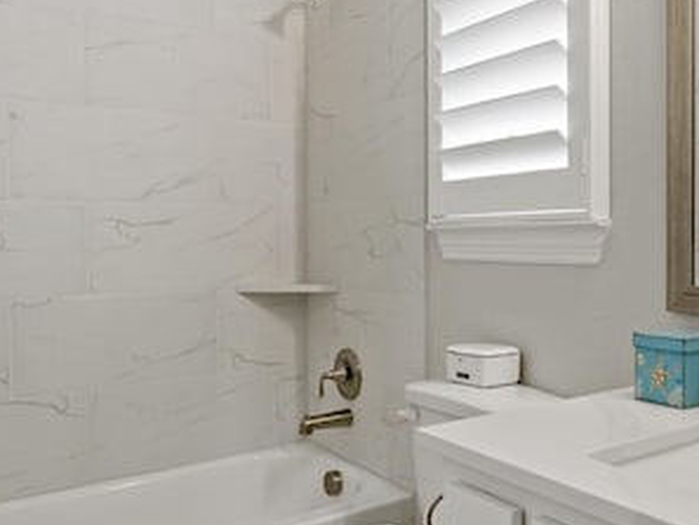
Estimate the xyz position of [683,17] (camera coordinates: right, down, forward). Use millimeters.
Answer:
(579, -427, 1215)

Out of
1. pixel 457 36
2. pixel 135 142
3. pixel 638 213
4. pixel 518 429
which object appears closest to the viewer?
pixel 518 429

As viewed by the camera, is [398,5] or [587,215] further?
[398,5]

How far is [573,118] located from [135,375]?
5.04ft

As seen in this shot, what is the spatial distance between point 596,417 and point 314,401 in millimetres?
1606

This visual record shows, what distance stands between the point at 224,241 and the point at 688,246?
160 centimetres

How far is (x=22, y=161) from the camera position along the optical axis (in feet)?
7.33

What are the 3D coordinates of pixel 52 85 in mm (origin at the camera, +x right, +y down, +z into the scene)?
(-790, -491, 2260)

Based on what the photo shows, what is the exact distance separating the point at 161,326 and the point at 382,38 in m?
1.08

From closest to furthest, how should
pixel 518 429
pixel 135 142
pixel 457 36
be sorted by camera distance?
pixel 518 429, pixel 457 36, pixel 135 142

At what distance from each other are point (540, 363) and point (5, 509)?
1477 mm

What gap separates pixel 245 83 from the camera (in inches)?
99.2

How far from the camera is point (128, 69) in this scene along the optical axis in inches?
92.4

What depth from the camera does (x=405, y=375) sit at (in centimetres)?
209

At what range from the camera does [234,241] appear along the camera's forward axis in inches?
99.3

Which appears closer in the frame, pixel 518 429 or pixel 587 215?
pixel 518 429

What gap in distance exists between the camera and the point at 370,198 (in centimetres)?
224

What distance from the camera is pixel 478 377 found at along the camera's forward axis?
164 cm

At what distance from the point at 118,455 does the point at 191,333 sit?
392 mm

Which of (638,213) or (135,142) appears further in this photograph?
(135,142)

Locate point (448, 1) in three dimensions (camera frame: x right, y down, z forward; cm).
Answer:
(24, -64, 181)

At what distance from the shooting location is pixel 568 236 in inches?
59.2

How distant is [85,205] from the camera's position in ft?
7.58
